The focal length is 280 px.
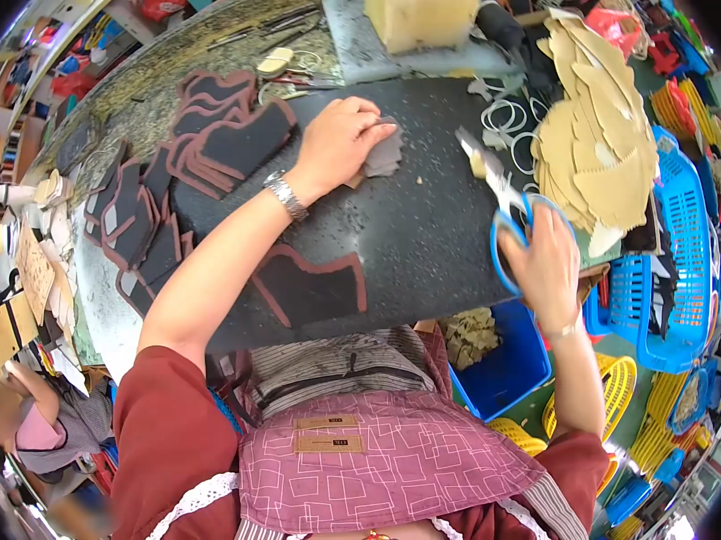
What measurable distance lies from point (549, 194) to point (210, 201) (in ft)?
1.392

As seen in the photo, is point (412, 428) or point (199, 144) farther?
point (199, 144)

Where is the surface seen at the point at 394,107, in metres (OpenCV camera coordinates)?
(0.041, -0.195, 0.291)

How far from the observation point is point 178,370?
17.1cm

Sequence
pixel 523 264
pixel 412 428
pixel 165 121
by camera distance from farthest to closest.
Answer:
1. pixel 165 121
2. pixel 523 264
3. pixel 412 428

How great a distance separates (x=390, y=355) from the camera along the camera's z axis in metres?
0.391

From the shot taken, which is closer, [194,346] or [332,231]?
[194,346]

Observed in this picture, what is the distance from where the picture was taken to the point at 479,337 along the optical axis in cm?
88.1

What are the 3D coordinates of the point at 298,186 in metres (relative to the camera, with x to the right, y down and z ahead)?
(-0.055, -0.076, 0.240)

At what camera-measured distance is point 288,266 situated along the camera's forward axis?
0.311 meters

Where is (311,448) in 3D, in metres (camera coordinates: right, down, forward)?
(-0.039, 0.144, 0.189)

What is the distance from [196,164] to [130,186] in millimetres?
121

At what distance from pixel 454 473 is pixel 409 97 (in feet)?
1.306

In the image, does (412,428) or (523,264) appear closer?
(412,428)

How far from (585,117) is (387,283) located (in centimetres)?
34.9

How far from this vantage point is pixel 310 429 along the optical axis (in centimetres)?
21.3

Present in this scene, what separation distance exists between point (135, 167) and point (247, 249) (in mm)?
253

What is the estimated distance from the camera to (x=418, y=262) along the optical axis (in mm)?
310

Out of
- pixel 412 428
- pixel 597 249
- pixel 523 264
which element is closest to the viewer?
pixel 412 428

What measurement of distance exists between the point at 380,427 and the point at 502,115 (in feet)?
1.273

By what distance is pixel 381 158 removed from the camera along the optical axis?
28.7 cm

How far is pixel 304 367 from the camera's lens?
1.214 feet

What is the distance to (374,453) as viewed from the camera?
0.638ft
